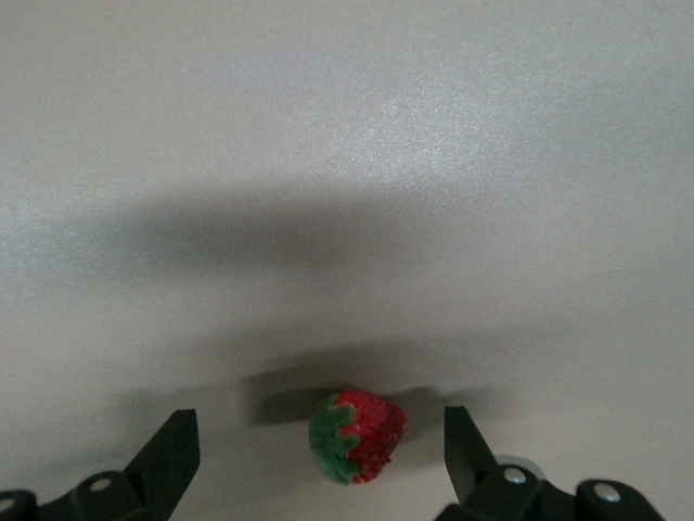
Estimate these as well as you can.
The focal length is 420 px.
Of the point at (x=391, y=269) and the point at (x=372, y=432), the point at (x=372, y=432) is higher.
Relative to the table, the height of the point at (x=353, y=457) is 0.024 m.
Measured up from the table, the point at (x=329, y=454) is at 0.022 m.
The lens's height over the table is 0.150 m.
